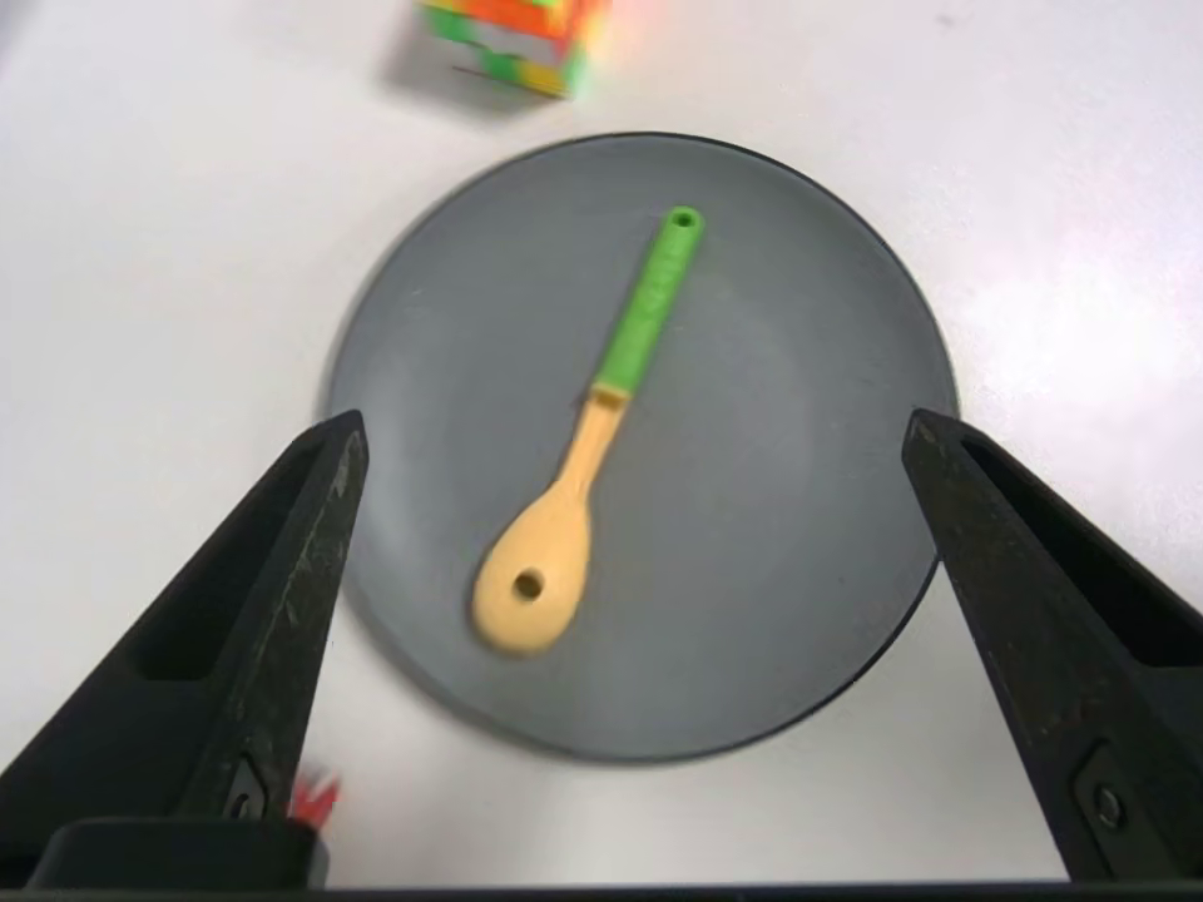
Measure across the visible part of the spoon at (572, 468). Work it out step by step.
Actual size ≈ 17.3 cm
Edge pixels: (506, 651), (662, 220)
Apparent size = sqrt((662 - 506)^2 + (651 - 220)^2) = 458 px
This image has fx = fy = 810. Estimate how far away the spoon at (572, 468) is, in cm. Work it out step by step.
Distance from the camera = focal length * actual size / apparent size = 810 * 17.3 / 458 = 30.6 cm
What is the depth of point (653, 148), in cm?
30.9
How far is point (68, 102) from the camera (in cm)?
36.5
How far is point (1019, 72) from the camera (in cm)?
31.2
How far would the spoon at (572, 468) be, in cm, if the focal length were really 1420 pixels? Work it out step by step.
Distance from the camera = focal length * actual size / apparent size = 1420 * 17.3 / 458 = 53.6 cm
